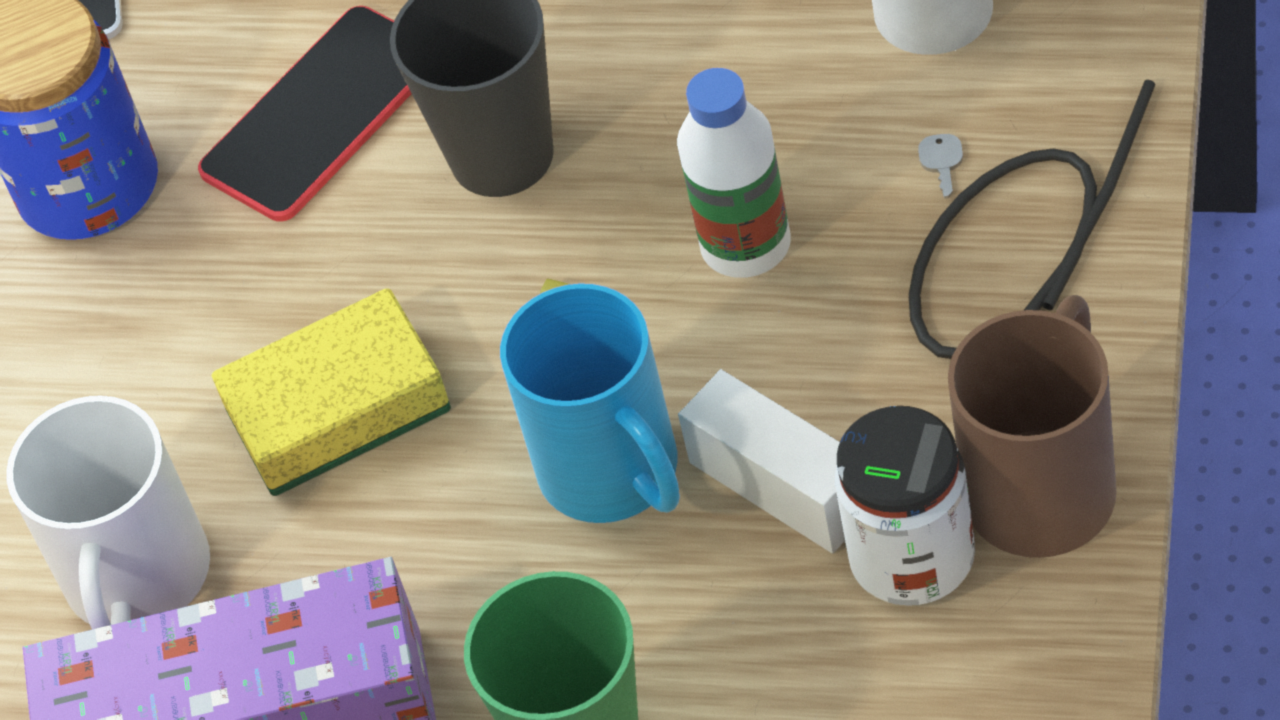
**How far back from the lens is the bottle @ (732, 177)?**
1.85 m

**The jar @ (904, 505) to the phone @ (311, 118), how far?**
0.49 m

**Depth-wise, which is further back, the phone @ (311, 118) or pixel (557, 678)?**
The phone @ (311, 118)

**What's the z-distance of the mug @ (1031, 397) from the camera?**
1.81 m

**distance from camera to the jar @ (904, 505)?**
1.71 m

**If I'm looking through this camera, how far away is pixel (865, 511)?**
1.72 m

